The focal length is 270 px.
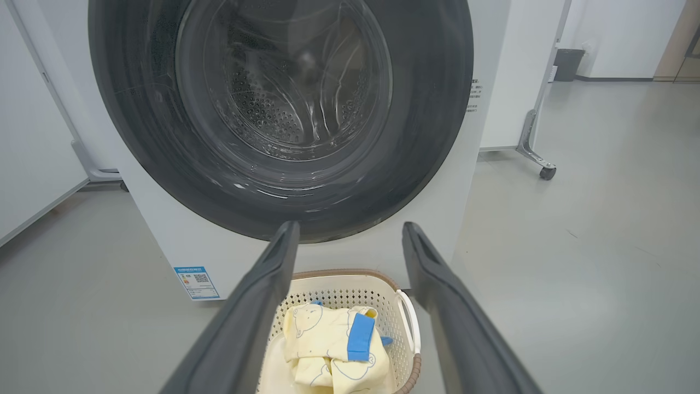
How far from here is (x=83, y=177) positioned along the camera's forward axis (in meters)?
1.055

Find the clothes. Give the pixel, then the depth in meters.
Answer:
(333, 345), 0.412 meters

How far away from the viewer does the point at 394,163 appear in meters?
0.400

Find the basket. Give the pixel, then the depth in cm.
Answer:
[394, 297], 47.7 cm

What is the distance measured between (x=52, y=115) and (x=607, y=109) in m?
3.047

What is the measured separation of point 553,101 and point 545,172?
145.7 cm

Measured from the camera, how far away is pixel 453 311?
0.068 m

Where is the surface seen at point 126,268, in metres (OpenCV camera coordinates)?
(-0.626, 0.219, 0.737)

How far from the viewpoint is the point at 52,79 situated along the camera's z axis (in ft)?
2.975

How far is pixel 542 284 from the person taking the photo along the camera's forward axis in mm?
641

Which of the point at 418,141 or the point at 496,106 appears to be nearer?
the point at 418,141

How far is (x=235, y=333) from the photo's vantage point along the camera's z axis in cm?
6.5

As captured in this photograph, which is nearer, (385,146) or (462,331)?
(462,331)

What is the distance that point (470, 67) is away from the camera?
31.9cm

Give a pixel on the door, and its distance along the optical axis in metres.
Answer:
[284, 110], 0.439 metres

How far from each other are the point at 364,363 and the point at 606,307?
0.578 m

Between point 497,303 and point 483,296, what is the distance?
3.1 cm

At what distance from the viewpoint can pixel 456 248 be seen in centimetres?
75.4

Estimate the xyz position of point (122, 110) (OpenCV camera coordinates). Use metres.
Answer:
(-0.301, -0.107, 0.347)

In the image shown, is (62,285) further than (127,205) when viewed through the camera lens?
No
